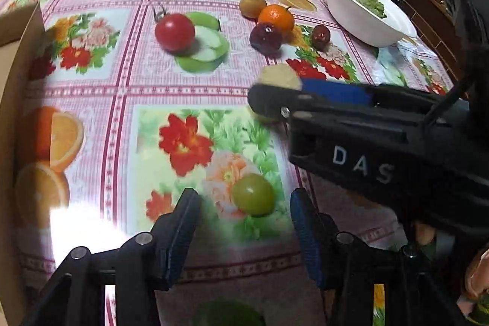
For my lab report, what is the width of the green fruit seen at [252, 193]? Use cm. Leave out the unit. 2.6
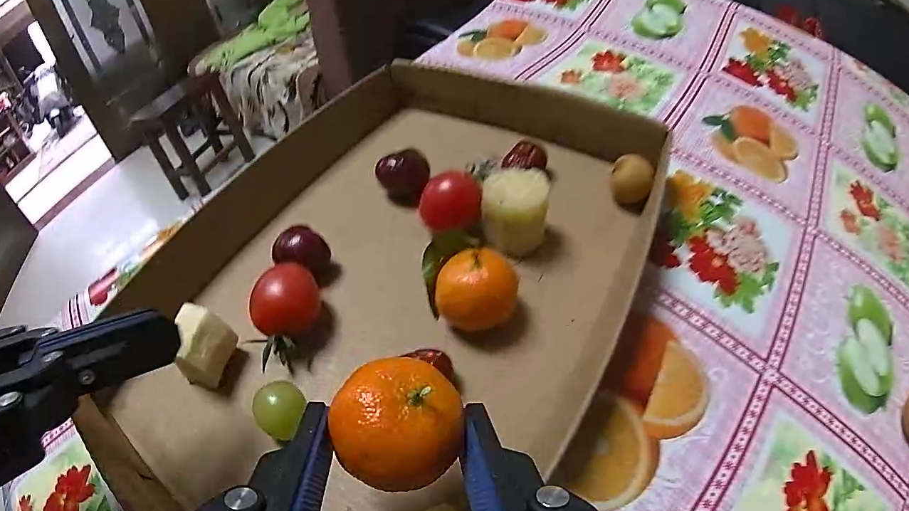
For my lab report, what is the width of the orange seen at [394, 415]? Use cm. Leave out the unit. 3.5
